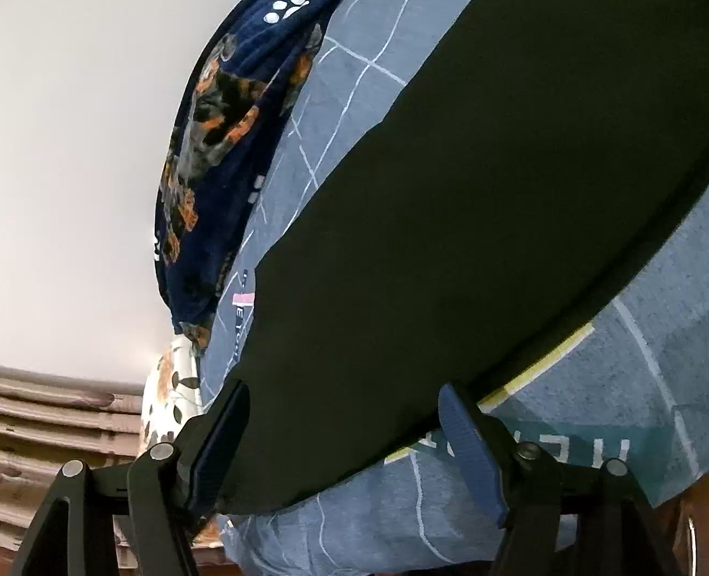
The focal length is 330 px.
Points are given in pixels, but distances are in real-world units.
Measure how far point column 92, row 460 and point column 197, row 227 are from each other.
=> About 40.5 inches
How far are point column 593, row 375 and point column 220, row 359 from each other?
=> About 23.8 inches
At what distance from the camera does point column 92, row 460 appear?
=> About 31.2 inches
Camera distance of point column 593, row 375?
=> About 3.5 inches
Give me the range from the camera to point column 197, row 227.
=> About 19.7 inches
Assess if point column 424, row 94 is at a larger distance from the camera than point column 536, row 104. Yes or no?
=> Yes
